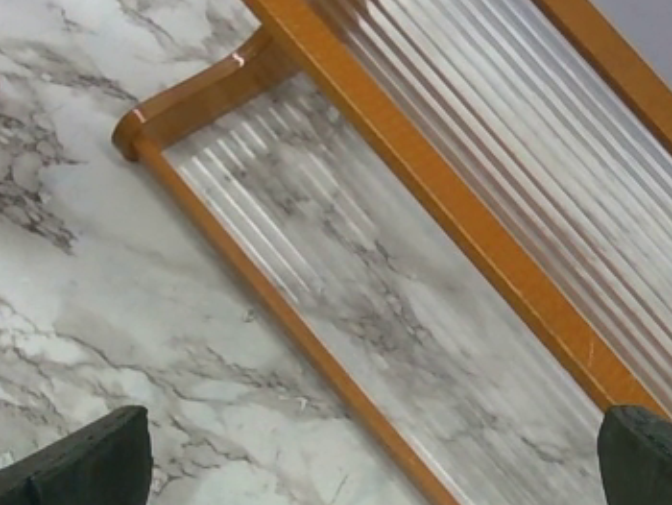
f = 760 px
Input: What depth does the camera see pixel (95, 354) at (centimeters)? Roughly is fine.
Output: 41 cm
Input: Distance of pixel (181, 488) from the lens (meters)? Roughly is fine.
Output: 0.39 m
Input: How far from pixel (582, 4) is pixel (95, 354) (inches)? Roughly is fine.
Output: 12 in
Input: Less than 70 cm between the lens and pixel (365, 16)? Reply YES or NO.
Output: YES
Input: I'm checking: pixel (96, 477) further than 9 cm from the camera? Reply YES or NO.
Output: YES
